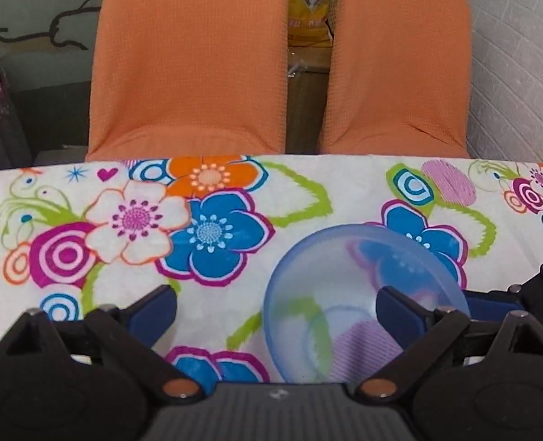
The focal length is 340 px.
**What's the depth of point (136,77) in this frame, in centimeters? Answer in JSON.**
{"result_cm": 55.5}

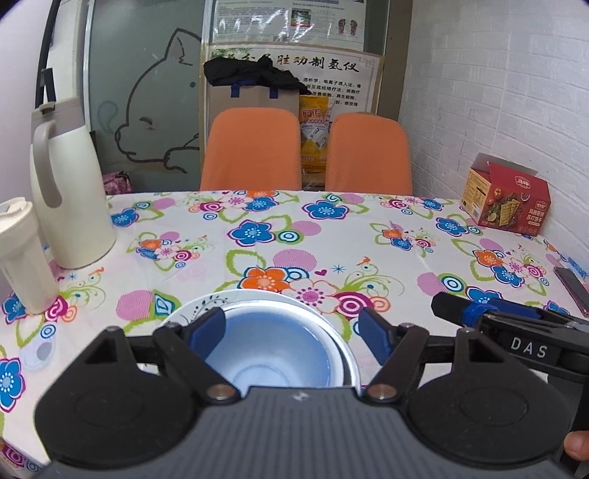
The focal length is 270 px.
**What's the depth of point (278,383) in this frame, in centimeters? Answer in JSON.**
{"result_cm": 21.0}

